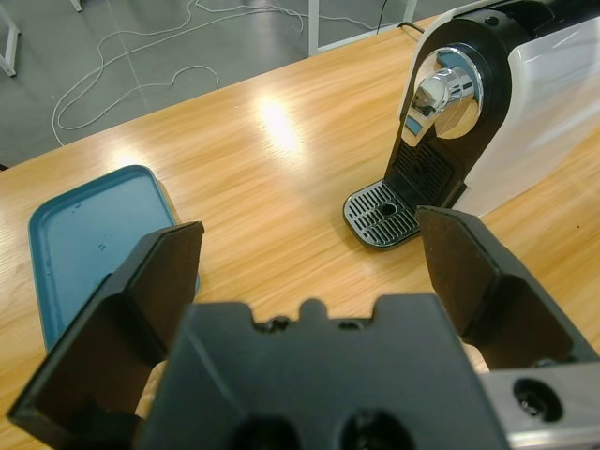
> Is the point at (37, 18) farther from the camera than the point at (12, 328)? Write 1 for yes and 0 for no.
1
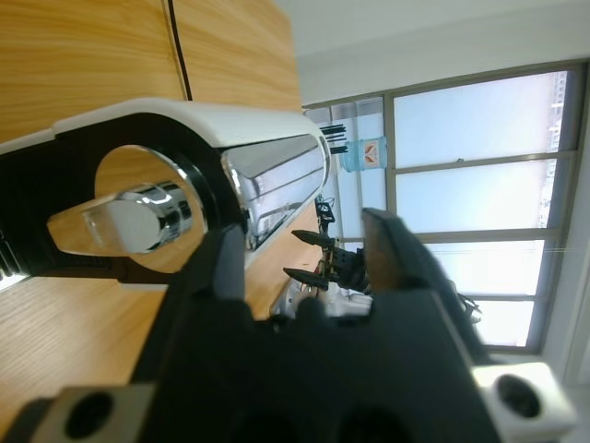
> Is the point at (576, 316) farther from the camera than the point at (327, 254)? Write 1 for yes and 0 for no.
1
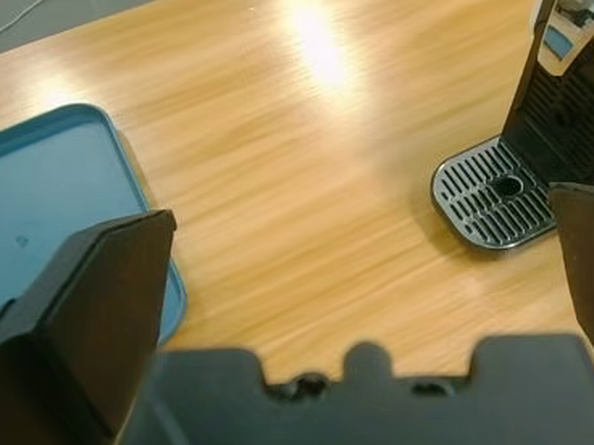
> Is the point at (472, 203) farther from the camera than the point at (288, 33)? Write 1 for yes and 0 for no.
0
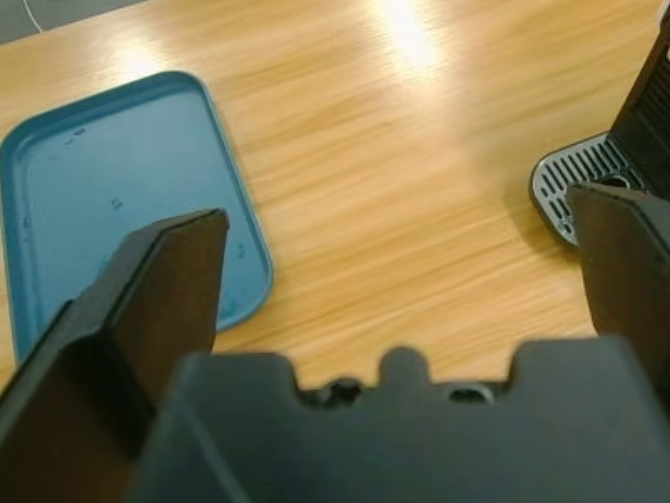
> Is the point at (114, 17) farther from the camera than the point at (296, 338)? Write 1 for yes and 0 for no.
1
